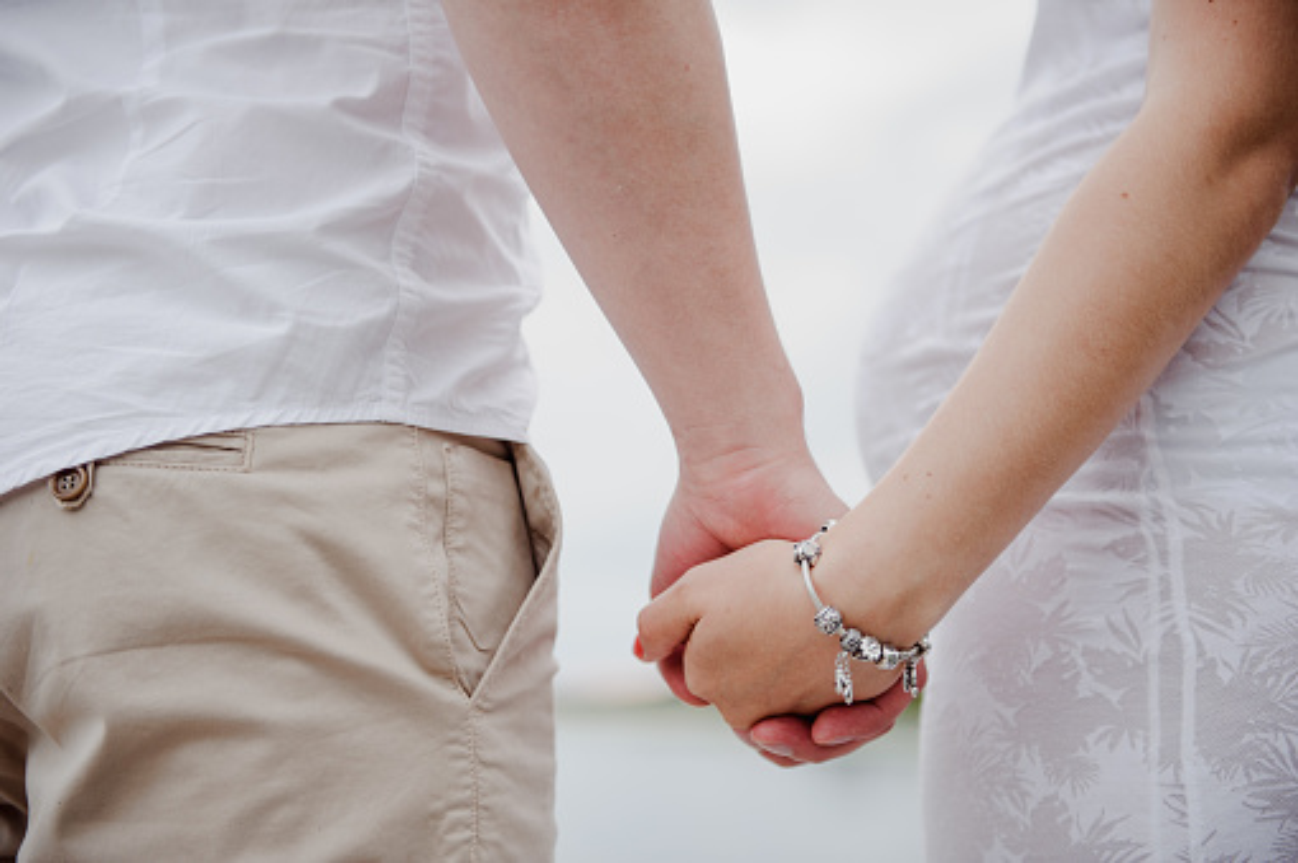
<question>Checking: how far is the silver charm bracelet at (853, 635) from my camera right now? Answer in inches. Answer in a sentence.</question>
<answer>Seen from the camera, the silver charm bracelet at (853, 635) lies at a depth of 22.5 in.</answer>
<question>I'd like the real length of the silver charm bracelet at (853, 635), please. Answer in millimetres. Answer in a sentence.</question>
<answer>The estimate for the length of the silver charm bracelet at (853, 635) is 63 mm.</answer>
